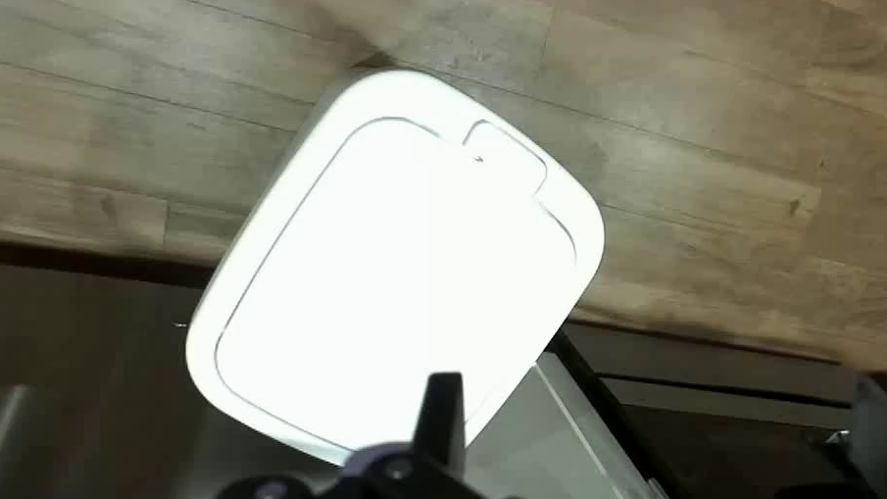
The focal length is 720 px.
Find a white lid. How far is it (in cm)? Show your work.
Location: (408, 268)
Endpoints: (291, 445), (502, 121)
Span in the image = sqrt((502 - 291)^2 + (445 - 121)^2) = 387 px
Real span ≈ 38.1 cm
Distance from the camera = focal length * real span / span in the image = 720 * 38.1 / 387 = 70.9 cm
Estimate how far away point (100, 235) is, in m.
1.155
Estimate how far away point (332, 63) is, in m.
1.142
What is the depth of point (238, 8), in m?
1.076
